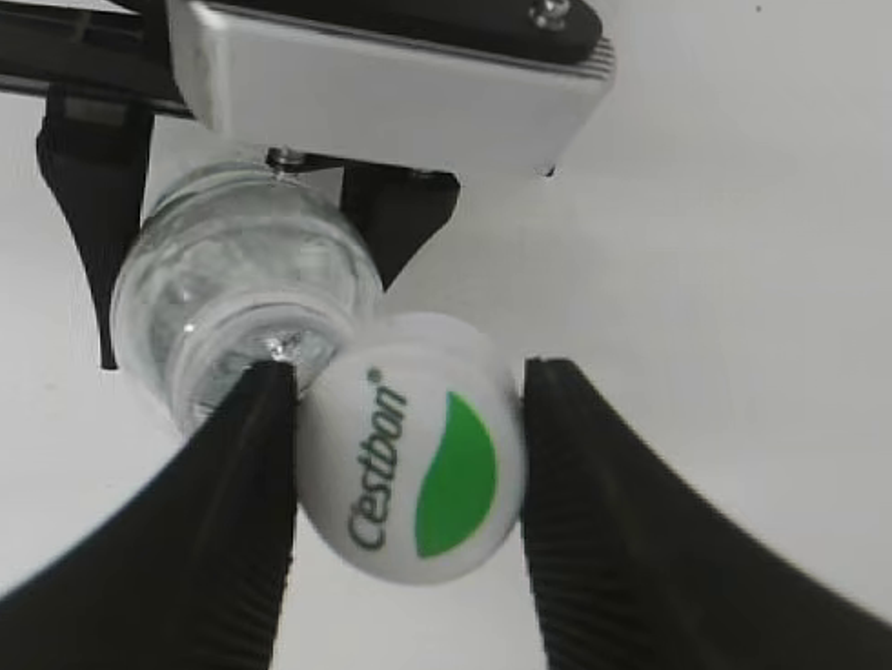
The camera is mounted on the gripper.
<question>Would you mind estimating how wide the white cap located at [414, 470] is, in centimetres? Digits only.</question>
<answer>2.8</answer>
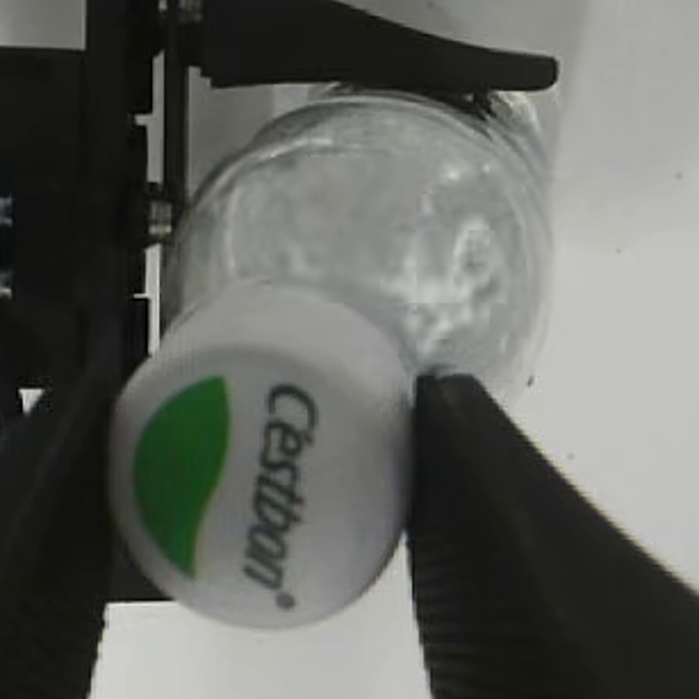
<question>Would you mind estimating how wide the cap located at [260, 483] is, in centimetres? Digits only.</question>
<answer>3.0</answer>
